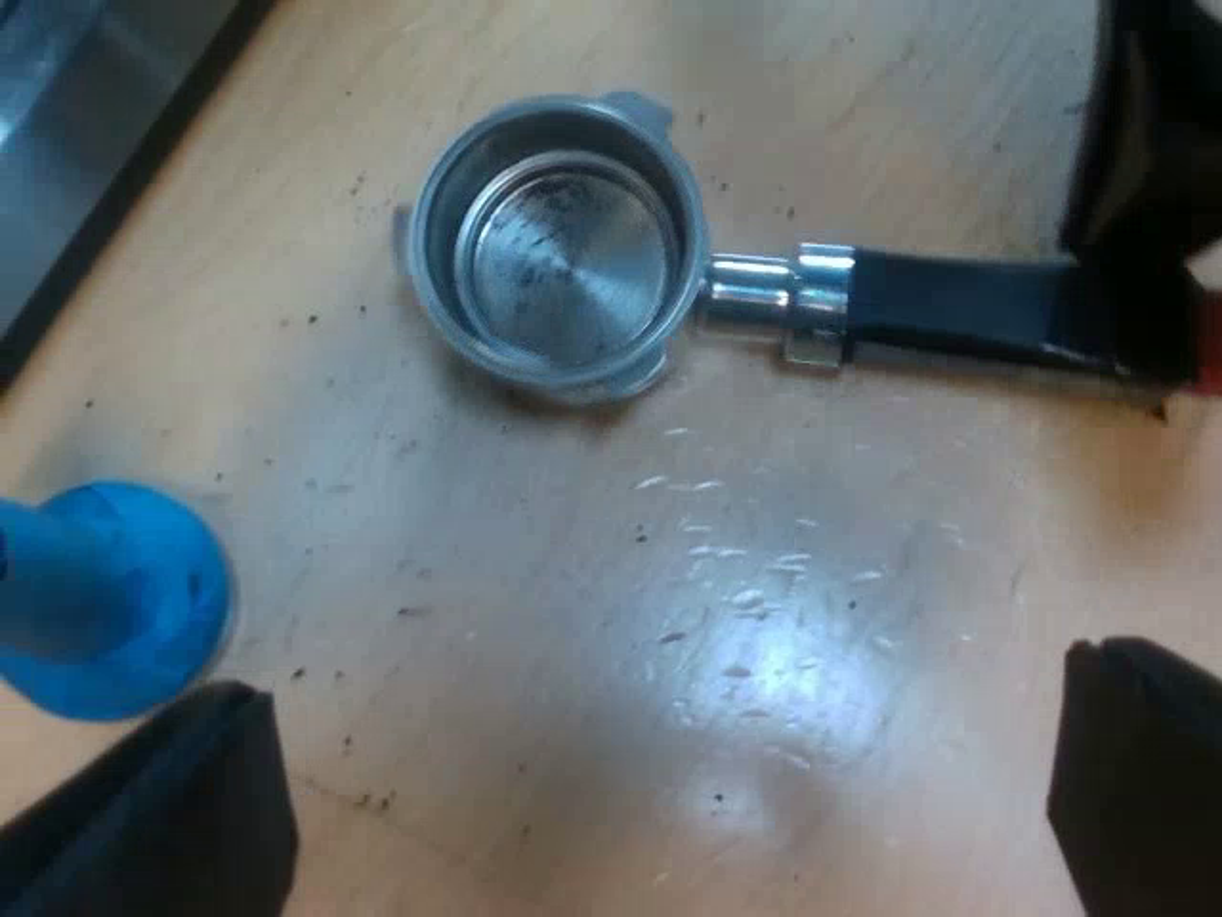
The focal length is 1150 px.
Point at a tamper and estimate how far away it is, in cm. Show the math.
Location: (104, 602)
Edge pixels: (117, 482), (117, 719)
Apparent size = 719 - 482 = 237 px
Physical size ≈ 4.9 cm
Distance from the camera = focal length * physical size / apparent size = 1150 * 4.9 / 237 = 23.8 cm
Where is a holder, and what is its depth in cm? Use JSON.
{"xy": [554, 249], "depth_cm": 26.8}
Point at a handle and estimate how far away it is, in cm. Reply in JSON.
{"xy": [955, 306], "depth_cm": 24.8}
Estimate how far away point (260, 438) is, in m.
0.259
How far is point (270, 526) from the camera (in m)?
0.255
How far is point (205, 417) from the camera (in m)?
0.260
